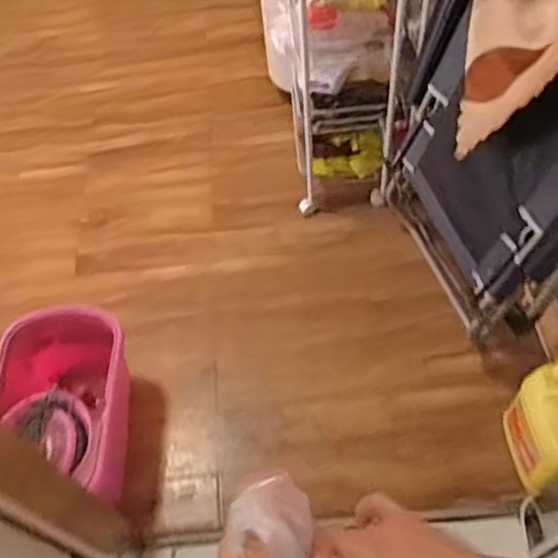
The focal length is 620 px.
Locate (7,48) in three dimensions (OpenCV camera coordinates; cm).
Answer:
(-102.7, -87.4, 228.3)

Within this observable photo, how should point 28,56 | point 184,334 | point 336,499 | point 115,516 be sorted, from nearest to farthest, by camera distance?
1. point 115,516
2. point 336,499
3. point 184,334
4. point 28,56

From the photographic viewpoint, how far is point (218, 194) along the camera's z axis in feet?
6.074

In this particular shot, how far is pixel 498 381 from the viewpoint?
57.60 inches

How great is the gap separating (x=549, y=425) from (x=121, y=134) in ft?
4.961

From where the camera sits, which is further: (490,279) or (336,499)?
(336,499)

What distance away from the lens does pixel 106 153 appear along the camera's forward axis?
1.971 metres

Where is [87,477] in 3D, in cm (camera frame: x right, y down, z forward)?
(-36.4, 37.7, 117.5)

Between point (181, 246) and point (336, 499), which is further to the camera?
point (181, 246)

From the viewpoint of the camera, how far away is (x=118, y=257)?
1.757 m

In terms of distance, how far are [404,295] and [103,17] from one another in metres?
1.617

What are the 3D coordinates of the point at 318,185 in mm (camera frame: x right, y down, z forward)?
(109, -261, 1719)

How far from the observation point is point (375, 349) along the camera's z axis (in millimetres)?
1613

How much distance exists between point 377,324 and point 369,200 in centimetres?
37.1

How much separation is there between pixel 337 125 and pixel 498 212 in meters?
0.558

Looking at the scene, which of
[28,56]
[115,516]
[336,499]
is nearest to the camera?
[115,516]

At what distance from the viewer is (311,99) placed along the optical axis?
1606 mm

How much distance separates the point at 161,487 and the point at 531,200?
0.971m

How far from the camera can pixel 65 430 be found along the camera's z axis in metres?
1.220

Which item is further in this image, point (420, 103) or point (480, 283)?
point (420, 103)

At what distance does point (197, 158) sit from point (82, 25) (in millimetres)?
857

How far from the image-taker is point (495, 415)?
4.763 feet

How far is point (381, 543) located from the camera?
1.434ft
